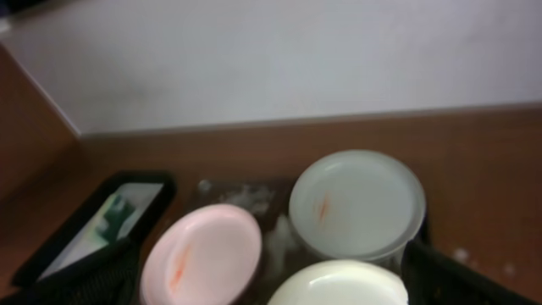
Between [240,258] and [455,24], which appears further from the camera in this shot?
[455,24]

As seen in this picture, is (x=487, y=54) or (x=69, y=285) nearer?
(x=69, y=285)

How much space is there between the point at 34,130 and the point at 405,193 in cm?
106.5

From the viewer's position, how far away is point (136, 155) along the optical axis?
2.473ft

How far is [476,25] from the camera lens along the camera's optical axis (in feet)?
1.465

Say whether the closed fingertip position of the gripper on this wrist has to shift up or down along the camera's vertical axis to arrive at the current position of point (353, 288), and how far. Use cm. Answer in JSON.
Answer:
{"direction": "down", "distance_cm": 12.7}

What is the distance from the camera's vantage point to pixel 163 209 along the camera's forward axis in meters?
0.539

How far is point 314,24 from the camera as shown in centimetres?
51.9

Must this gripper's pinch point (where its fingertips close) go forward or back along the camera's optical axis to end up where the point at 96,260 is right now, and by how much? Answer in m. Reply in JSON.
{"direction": "back", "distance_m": 0.020}

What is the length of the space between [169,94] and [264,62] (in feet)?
0.980

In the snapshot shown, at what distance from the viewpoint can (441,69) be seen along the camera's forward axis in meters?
0.505

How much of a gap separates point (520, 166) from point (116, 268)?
52.1 cm

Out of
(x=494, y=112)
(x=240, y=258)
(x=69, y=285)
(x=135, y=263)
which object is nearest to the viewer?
(x=69, y=285)

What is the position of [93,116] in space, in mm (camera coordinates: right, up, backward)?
(-584, 117, -911)

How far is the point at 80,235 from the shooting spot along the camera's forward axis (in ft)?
1.799

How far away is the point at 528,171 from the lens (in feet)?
1.274

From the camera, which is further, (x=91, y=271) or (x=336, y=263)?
(x=336, y=263)

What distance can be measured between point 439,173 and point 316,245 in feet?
0.753

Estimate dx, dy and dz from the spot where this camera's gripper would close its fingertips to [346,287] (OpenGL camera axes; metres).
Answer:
(0.094, -0.128, -0.232)

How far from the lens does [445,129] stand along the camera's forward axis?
49.9 centimetres

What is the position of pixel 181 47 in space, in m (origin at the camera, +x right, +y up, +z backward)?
(-0.203, 0.242, -0.639)

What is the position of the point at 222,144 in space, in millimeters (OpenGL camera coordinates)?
(-113, 17, -672)

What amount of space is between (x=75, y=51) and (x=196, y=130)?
0.393m

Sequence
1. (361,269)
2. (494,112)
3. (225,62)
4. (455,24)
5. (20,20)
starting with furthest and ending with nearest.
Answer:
(20,20)
(225,62)
(494,112)
(455,24)
(361,269)

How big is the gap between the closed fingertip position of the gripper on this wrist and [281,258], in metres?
0.316

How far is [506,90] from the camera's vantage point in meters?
0.495

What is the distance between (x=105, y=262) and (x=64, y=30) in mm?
871
